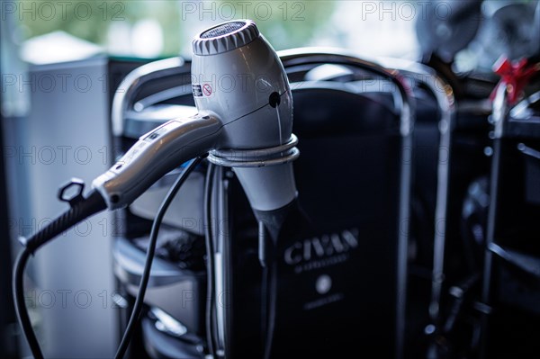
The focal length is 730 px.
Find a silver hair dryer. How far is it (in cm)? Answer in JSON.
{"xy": [221, 122], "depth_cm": 65.2}
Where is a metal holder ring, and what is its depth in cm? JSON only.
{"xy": [256, 156], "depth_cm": 65.3}
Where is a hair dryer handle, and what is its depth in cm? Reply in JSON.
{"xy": [156, 157], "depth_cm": 61.4}
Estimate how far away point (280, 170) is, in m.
0.681
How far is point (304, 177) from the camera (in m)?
0.898
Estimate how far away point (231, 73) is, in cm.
63.3
